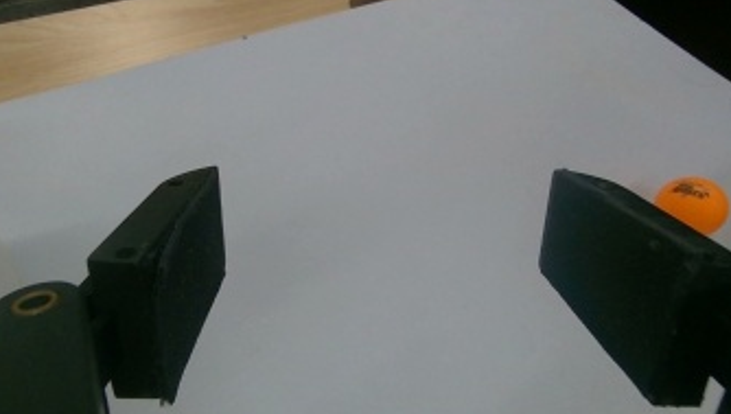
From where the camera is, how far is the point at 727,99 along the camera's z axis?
450mm

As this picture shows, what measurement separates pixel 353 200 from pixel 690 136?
0.303m

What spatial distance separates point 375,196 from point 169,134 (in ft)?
0.437

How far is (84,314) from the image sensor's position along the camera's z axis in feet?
0.202

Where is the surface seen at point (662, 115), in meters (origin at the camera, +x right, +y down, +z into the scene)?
(0.251, -0.078, 0.415)

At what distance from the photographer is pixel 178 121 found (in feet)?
0.958

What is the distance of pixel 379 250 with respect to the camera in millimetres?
275

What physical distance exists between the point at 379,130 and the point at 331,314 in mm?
138

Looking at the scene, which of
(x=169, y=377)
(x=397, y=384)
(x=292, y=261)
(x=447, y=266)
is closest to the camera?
(x=169, y=377)

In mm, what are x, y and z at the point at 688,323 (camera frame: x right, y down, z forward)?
(48, 17, 74)

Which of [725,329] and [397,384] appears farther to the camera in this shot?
[397,384]

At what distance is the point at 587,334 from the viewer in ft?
0.909

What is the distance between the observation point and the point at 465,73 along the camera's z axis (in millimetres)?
385

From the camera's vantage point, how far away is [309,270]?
25.7 cm

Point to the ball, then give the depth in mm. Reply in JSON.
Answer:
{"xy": [692, 202], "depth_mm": 311}

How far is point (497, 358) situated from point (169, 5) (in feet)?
1.201

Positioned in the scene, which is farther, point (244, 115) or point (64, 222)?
point (244, 115)

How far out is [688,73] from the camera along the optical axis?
462 mm
